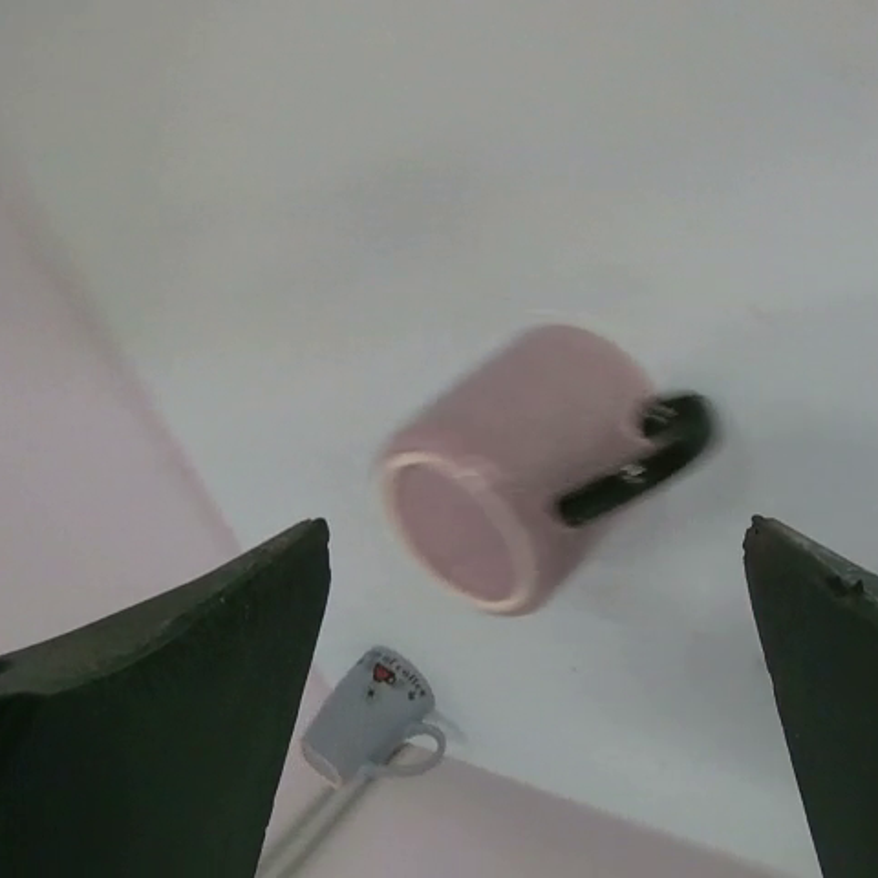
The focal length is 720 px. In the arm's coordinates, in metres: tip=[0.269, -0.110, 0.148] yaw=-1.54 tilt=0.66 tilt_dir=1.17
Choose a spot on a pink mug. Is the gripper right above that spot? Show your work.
Pink mug: pixel (505, 476)
Spot straight below the gripper: (766, 307)
Error right in the picture ≈ -0.048 m
Error up in the picture ≈ -0.039 m
Picture right, in the arm's axes = (cos(yaw), sin(yaw)) = (cos(-1.54), sin(-1.54)) = (0.031, -1.000)
Picture up, in the arm's axes = (-sin(yaw), cos(yaw)) = (1.000, 0.031)
Move = error right × picture right + error up × picture up = -0.048 × (0.031, -1.000) + (-0.039) × (1.000, 0.031) = (-0.040, 0.047) m
Target = tip + move = (0.269, -0.110) + (-0.040, 0.047) = (0.229, -0.063) m
Length of the move = √((-0.040)² + 0.047²) = 0.062 m
Lined up (within 0.02 m)? 0.062 ≥ 0.02, so no
